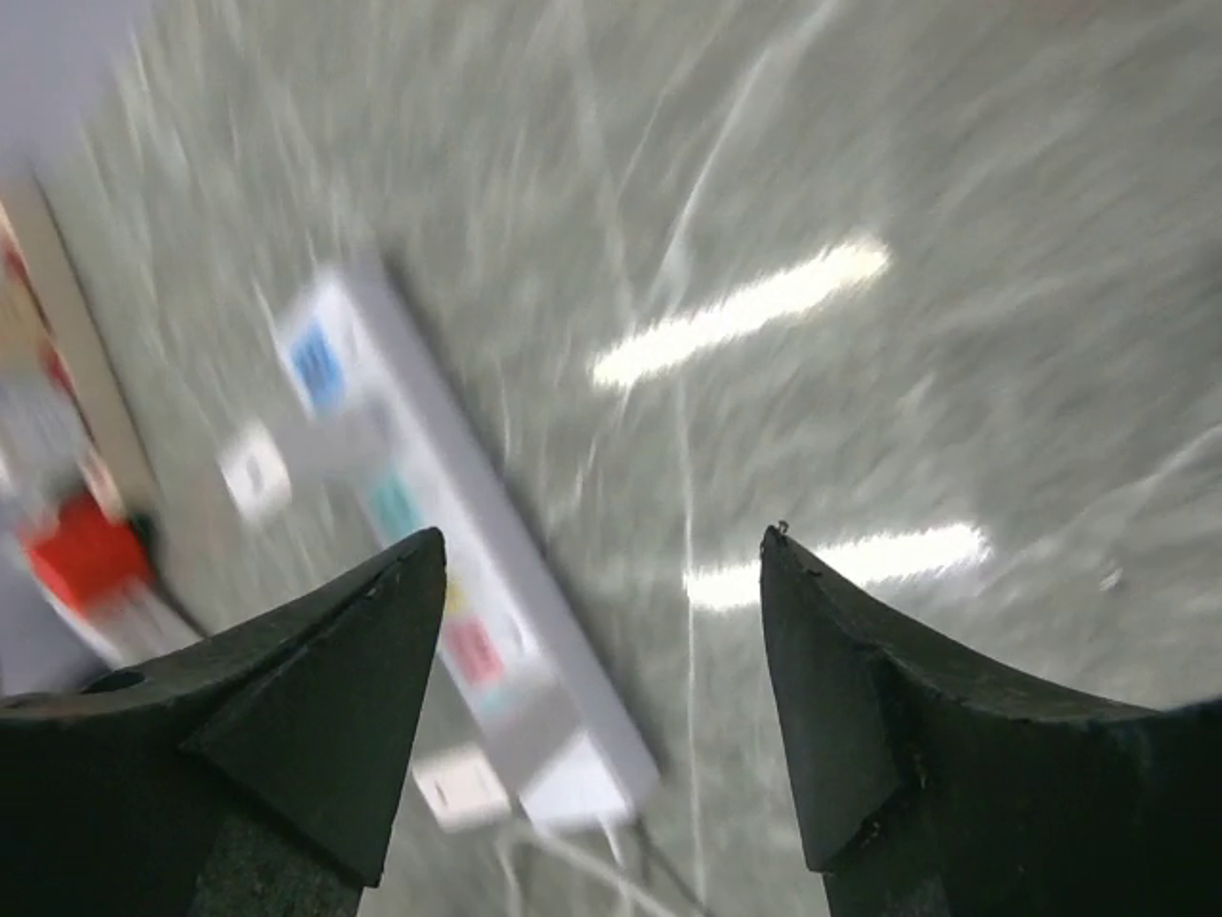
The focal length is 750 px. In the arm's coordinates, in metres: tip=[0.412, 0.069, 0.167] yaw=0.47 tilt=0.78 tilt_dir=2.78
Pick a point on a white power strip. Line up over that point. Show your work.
White power strip: pixel (562, 744)
Going straight down, the gripper lands at: (854, 391)
Error right in the image: about -0.113 m
Error up in the image: about -0.184 m
Image right, in the arm's axes = (cos(yaw), sin(yaw)) = (cos(0.47), sin(0.47)) = (0.892, 0.453)
Image up, in the arm's axes = (-sin(yaw), cos(yaw)) = (-0.453, 0.892)
Move = error right * image right + error up * image up = -0.113 * (0.892, 0.453) + (-0.184) * (-0.453, 0.892) = (-0.017, -0.215) m
Target = tip + move = (0.412, 0.069) + (-0.017, -0.215) = (0.395, -0.146) m
Distance to move = sqrt((-0.017)^2 + (-0.215)^2) = 0.216 m
Lined up before moving (within 0.02 m)? 0.216 >= 0.02, so no
